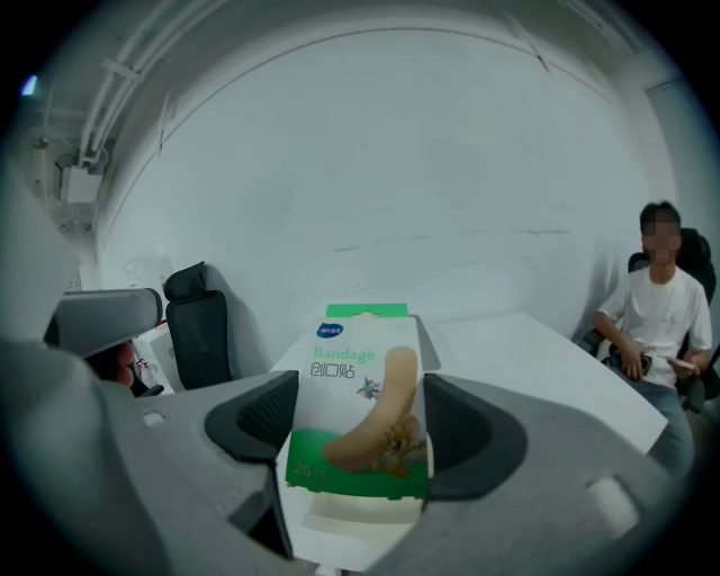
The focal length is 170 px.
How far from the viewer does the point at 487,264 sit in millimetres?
531

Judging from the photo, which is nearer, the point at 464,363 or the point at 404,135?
the point at 464,363

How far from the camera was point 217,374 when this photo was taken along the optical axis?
1.914 feet

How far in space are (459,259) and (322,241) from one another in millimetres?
487

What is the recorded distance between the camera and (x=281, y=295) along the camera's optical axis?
2.144 feet

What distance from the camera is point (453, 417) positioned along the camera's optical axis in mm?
57

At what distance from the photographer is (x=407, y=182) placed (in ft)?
1.641

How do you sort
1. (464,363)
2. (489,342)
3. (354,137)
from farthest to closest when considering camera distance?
(354,137)
(489,342)
(464,363)

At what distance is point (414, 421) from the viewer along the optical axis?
0.073 m

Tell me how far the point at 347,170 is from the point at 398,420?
649mm

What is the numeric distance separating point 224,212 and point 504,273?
3.871 feet

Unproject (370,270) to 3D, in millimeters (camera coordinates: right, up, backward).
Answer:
(28, 64, -588)

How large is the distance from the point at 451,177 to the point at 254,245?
2.557ft

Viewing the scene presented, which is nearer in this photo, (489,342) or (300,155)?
(489,342)

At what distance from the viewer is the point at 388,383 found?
3.14 inches

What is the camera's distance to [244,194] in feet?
1.852

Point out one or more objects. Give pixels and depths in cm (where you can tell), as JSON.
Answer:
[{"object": "open white container", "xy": [338, 520]}, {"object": "package", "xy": [360, 394], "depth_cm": 7.8}]

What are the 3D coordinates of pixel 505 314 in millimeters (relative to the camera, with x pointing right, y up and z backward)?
(565, -100, -552)
